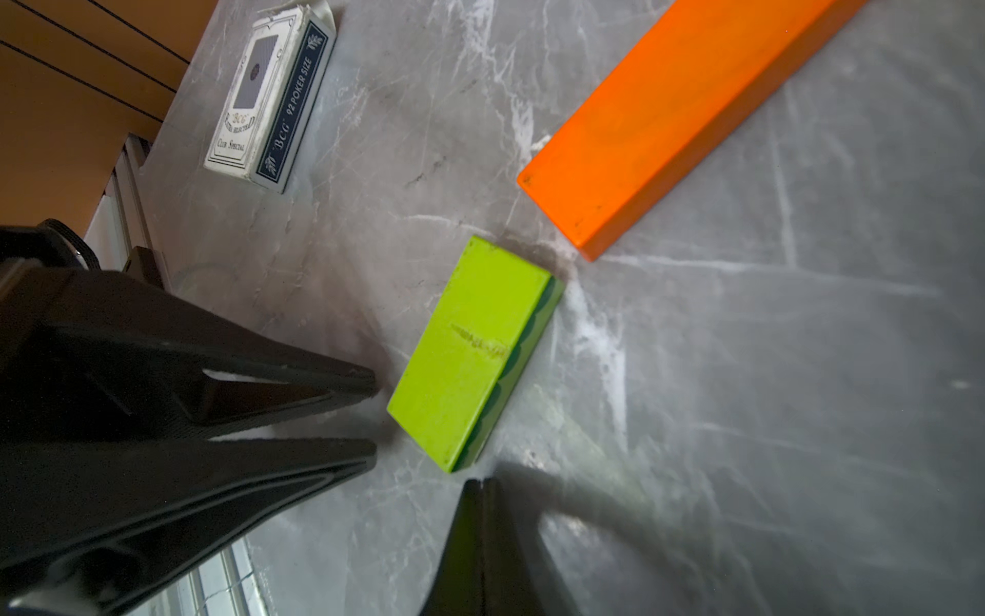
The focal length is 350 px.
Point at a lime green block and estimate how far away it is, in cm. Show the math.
Position in the image: (500, 296)
Edge pixels: (422, 447), (520, 258)
Size in pixels = sqrt((520 - 422)^2 + (447 - 258)^2) = 213 px
Physical size ≈ 5.7 cm
Distance = focal length * physical size / size in pixels = 350 * 5.7 / 213 = 9.4 cm
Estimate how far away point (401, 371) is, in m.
0.125
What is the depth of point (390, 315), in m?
0.133
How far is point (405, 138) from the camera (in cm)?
14.8
